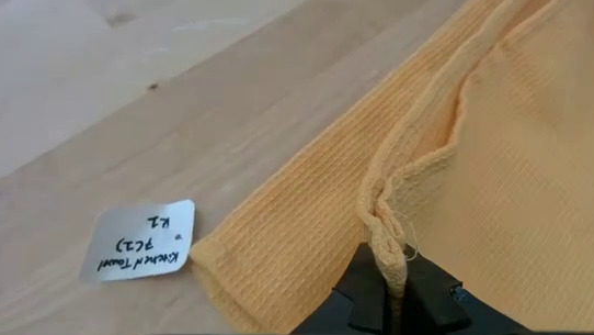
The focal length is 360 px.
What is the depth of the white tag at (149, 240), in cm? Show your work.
Real span ~ 4.5 cm
Opposite edges: (89, 243), (193, 238)
Span in the image = sqrt((193 - 89)**2 + (243 - 238)**2) = 104 px
Depth = focal length * real span / span in the image = 360 * 4.5 / 104 = 15.6 cm
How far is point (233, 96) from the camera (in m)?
0.195
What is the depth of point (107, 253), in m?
0.158
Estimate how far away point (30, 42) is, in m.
0.188
